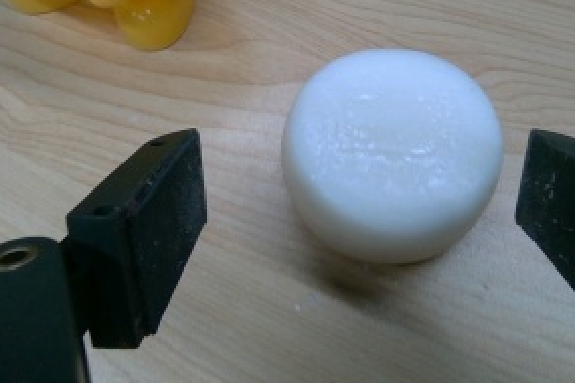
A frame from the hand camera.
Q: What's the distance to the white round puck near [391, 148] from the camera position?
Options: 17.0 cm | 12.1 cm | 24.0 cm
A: 12.1 cm
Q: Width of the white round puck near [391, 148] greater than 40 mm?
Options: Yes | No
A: Yes
